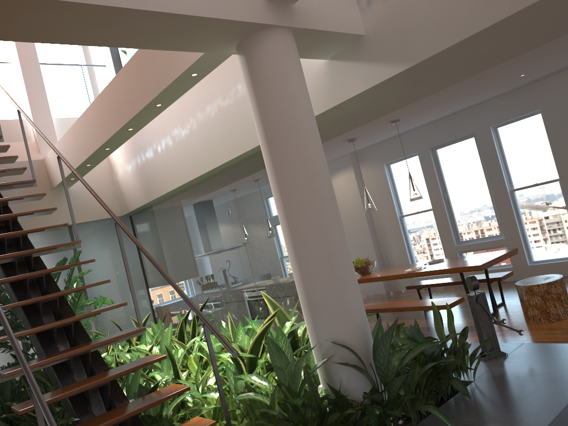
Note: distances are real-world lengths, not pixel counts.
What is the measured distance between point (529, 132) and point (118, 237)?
20.3 ft

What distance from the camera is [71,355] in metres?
2.68

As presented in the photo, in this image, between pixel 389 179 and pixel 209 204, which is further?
pixel 389 179

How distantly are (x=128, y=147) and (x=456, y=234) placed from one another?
5335 mm

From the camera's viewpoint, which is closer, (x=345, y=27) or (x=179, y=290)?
(x=179, y=290)

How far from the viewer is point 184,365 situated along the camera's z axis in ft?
13.7

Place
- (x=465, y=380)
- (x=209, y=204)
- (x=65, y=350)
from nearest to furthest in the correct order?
(x=65, y=350), (x=465, y=380), (x=209, y=204)

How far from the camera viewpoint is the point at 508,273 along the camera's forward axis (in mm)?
6060

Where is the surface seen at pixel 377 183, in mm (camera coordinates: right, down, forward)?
(1727, -548, 9087)

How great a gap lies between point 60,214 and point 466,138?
5932 millimetres

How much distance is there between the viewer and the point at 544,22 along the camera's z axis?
261 cm

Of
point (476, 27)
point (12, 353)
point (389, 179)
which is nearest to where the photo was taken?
point (476, 27)

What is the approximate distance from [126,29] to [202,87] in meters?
2.26

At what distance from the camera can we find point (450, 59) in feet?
9.41

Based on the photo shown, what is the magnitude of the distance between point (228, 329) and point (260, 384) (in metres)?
2.08

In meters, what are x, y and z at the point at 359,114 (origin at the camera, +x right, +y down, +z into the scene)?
(0.58, -0.75, 3.76)

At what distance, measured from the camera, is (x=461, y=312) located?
6.35m

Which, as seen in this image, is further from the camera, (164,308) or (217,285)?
(164,308)

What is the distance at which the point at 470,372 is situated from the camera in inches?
124

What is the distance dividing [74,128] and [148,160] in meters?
0.85

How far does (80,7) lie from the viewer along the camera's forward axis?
193cm

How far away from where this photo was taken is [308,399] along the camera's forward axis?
8.05ft

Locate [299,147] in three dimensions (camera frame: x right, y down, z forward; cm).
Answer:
(8, -34, 253)
